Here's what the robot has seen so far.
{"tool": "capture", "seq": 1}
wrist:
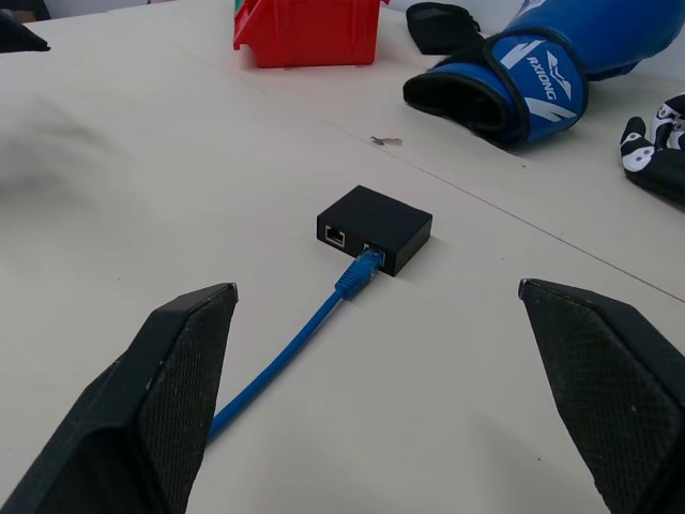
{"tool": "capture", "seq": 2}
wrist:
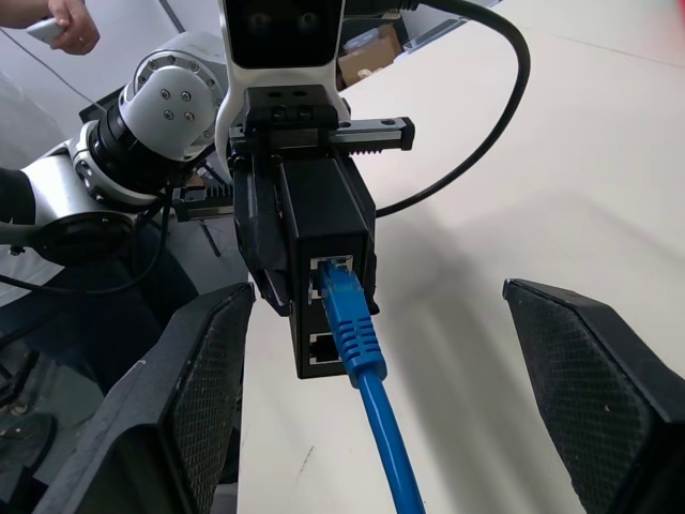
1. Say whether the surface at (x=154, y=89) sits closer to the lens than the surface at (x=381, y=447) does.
no
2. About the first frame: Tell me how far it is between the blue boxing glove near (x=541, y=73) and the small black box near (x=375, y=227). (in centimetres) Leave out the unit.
21.2
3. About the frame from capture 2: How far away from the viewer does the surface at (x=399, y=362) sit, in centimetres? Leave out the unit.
23.3
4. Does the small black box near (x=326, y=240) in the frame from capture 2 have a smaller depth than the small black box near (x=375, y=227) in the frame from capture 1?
yes
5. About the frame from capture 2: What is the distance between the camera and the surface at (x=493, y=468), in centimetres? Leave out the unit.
17.6
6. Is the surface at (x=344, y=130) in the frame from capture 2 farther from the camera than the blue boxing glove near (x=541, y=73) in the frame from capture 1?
no
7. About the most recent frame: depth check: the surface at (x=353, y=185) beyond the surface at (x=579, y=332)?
yes
